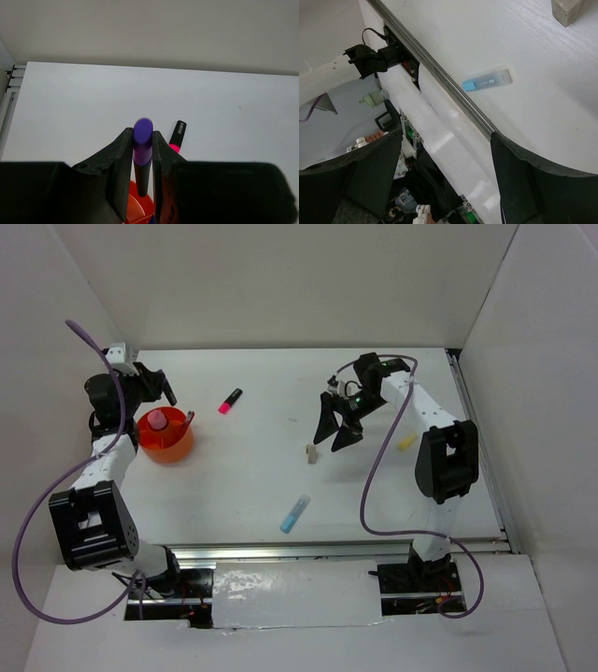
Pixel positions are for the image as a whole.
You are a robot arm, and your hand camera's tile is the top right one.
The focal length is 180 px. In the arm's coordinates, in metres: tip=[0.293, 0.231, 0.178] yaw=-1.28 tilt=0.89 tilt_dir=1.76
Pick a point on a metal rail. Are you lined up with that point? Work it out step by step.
Metal rail: at (453, 88)
Spot straight below the gripper: (553, 66)
Error right in the image ≈ -0.194 m
Error up in the image ≈ -0.156 m
Image right, in the arm's axes = (cos(yaw), sin(yaw)) = (cos(-1.28), sin(-1.28)) = (0.287, -0.958)
Image up, in the arm's axes = (-sin(yaw), cos(yaw)) = (0.958, 0.287)
Move = error right × image right + error up × image up = -0.194 × (0.287, -0.958) + (-0.156) × (0.958, 0.287) = (-0.205, 0.141) m
New position = tip + move = (0.293, 0.231) + (-0.205, 0.141) = (0.088, 0.372) m
Distance to move = √((-0.205)² + 0.141²) = 0.249 m
Lined up (within 0.02 m)? 0.249 ≥ 0.02, so no
